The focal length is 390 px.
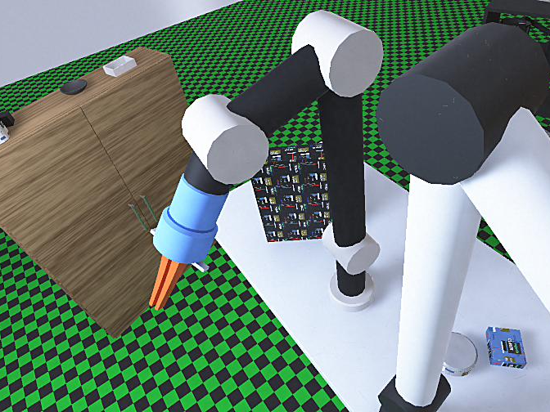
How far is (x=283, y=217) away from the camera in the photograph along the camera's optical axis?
3.442 ft

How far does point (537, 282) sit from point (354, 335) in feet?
2.274

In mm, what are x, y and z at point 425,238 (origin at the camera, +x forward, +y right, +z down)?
(330, 129, 28)

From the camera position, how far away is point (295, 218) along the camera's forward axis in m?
1.052

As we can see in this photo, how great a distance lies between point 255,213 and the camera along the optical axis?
3.994 feet

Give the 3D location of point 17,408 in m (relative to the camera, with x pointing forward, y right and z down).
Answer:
(1.749, -1.099, 0.868)

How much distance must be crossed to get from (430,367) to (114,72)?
1.445 meters

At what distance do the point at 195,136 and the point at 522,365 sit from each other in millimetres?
783

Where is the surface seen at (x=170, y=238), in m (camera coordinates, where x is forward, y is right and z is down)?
(0.557, -0.145, 0.045)

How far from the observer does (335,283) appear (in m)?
0.959

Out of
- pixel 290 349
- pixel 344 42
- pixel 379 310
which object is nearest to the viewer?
pixel 344 42

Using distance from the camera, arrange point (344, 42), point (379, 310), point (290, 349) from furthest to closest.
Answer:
point (290, 349) → point (379, 310) → point (344, 42)

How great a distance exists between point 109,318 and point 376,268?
1.342 metres

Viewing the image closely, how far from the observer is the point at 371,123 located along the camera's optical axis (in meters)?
2.783

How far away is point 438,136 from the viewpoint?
0.797 feet

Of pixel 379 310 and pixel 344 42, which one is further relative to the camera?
pixel 379 310

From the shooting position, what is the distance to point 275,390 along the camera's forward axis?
5.297 feet

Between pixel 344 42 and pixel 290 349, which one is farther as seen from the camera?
pixel 290 349

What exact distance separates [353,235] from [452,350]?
0.328 metres

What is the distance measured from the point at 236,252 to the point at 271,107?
0.680 meters

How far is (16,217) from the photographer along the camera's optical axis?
134.6cm

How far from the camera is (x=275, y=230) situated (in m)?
1.089
